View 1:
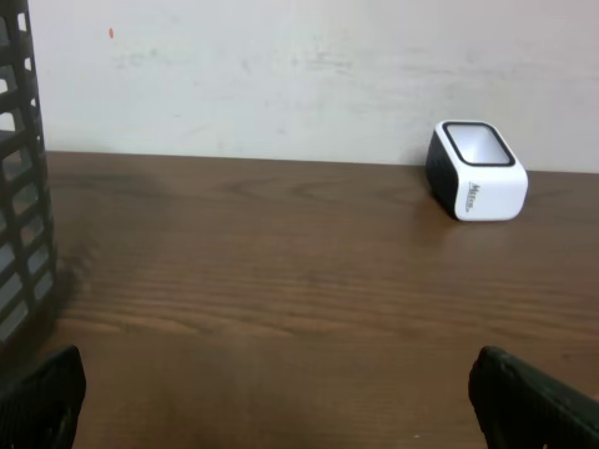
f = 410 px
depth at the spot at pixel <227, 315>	33.2 cm.
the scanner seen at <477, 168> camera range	46.5 cm.
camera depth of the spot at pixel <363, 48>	52.6 cm.
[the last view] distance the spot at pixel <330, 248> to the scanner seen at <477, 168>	19.3 cm.
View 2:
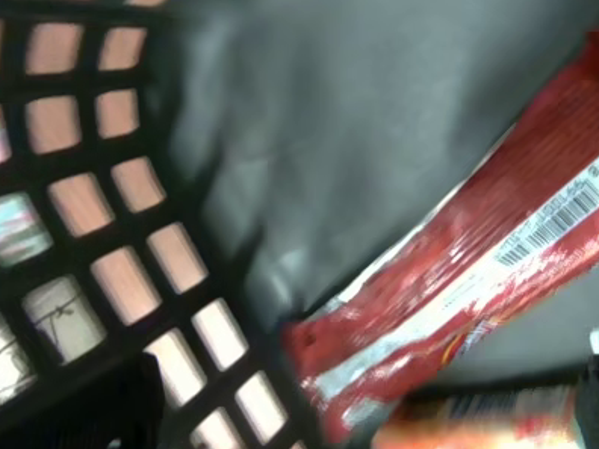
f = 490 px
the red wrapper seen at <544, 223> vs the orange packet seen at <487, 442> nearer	The red wrapper.
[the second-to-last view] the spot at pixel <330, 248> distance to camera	42.6 cm.
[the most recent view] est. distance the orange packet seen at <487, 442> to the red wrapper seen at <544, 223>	7.7 cm.
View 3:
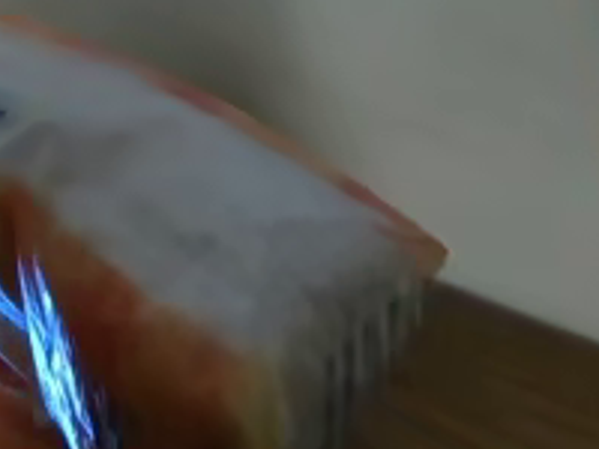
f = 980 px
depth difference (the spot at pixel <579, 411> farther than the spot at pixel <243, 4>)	10.5 cm.
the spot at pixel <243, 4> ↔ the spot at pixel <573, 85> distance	7.0 cm.
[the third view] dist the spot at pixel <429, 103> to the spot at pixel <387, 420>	9.5 cm.
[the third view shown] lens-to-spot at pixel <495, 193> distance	24.5 cm.
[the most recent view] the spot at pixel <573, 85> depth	20.9 cm.
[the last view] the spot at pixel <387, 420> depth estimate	27.0 cm.
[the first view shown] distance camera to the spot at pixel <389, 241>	44.9 cm.
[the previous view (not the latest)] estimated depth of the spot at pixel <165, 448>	18.0 cm.
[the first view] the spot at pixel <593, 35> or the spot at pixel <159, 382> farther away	The spot at pixel <593, 35>.
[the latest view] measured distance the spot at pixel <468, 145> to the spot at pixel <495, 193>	2.1 cm.
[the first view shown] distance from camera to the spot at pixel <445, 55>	54.3 cm.
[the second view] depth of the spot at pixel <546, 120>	11.6 cm.
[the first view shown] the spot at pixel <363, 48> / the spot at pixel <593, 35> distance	30.4 cm.
